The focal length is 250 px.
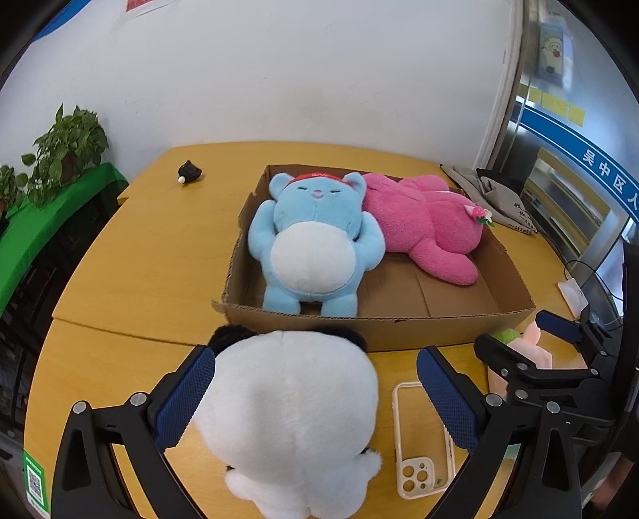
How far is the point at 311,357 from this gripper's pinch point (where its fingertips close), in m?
0.05

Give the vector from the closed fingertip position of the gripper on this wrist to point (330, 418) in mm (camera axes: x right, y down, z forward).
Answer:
(9, 60, 13)

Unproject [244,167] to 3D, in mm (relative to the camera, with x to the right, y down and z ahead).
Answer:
(-203, -305, 629)

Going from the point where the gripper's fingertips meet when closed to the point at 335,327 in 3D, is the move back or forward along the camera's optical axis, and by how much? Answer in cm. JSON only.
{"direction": "forward", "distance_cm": 10.3}

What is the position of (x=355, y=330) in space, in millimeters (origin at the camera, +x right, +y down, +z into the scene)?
(40, 56, 242)

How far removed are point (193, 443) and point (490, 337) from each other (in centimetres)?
29.6

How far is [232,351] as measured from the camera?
0.589 feet

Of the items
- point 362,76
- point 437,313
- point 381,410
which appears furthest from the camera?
point 362,76

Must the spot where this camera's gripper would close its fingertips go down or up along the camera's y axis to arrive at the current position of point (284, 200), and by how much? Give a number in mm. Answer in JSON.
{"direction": "up", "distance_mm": 127}

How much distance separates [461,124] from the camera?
729 mm

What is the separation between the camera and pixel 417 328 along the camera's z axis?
25.3 cm

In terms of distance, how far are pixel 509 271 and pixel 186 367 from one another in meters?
0.47

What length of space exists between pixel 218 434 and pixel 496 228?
770mm

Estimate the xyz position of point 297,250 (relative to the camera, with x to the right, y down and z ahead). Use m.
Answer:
(-0.021, -0.027, 0.270)

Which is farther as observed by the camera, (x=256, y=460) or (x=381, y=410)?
(x=381, y=410)

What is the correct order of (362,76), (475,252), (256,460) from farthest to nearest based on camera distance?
(362,76)
(475,252)
(256,460)

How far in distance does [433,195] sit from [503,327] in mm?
251

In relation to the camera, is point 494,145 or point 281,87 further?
point 494,145

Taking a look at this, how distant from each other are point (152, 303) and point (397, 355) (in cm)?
35.7

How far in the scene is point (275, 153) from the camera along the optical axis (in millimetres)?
708

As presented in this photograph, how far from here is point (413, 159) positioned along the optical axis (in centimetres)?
83.1

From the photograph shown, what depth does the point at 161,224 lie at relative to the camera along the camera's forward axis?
43.2 cm

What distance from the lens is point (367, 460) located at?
0.552ft

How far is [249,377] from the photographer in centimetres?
15.6

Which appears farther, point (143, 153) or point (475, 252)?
point (143, 153)

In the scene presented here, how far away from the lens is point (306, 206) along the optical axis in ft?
0.92
